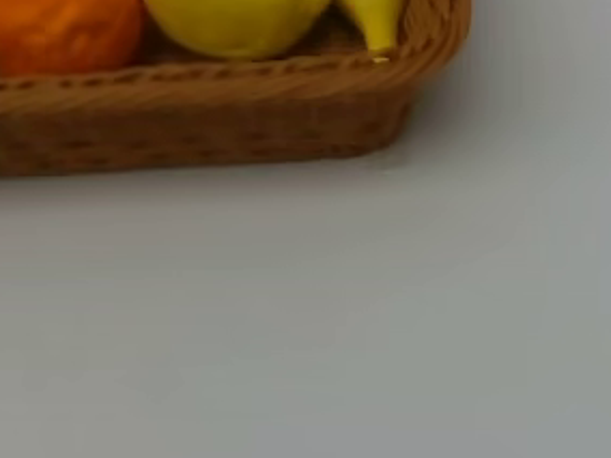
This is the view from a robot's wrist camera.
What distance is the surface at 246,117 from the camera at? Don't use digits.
Fifty-two centimetres
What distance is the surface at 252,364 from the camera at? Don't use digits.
Forty-eight centimetres
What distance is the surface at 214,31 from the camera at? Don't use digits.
Fifty-six centimetres
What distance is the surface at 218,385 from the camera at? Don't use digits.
Forty-eight centimetres
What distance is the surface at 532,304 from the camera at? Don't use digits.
Forty-nine centimetres
